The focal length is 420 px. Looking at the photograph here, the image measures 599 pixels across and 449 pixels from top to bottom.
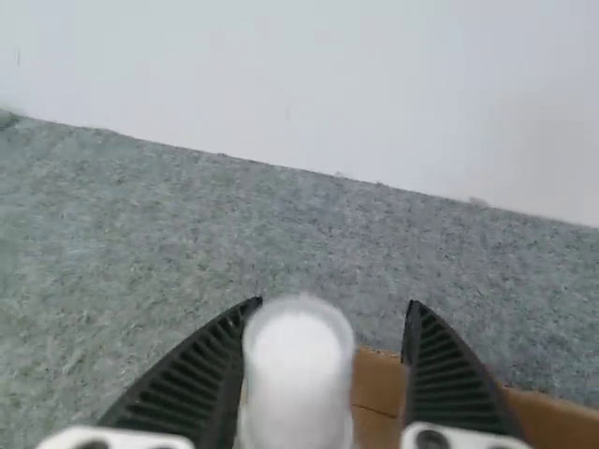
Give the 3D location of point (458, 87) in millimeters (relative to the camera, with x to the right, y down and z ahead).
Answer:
(112, -102, 315)

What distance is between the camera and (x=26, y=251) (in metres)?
0.327

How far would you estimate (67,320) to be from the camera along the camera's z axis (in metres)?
0.287

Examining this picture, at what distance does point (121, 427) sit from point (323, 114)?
0.322 m

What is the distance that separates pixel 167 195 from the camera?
1.205ft

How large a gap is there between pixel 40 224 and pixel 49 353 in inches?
4.84

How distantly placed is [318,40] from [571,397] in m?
0.294

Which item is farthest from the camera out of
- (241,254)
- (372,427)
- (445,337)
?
(241,254)

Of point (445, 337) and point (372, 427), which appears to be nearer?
point (445, 337)

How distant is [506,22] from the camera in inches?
10.82

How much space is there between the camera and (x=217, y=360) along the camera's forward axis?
0.332ft

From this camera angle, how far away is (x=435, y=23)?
28.8 cm

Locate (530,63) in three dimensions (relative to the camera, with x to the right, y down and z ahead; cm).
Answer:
(15.1, -11.0, 28.8)

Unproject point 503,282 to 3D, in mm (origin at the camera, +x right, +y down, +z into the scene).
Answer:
(143, 42, 309)

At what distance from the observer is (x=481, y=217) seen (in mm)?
353

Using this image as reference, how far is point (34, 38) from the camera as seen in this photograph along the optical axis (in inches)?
15.65

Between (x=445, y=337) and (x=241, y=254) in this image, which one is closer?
(x=445, y=337)

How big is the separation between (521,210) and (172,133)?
33.9 cm

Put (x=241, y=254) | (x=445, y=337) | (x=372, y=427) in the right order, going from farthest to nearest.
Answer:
(x=241, y=254) > (x=372, y=427) > (x=445, y=337)

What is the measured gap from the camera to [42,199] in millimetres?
363

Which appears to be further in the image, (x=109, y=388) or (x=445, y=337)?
(x=109, y=388)

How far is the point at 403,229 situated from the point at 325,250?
68 mm

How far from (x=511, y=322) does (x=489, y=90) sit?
0.166 metres
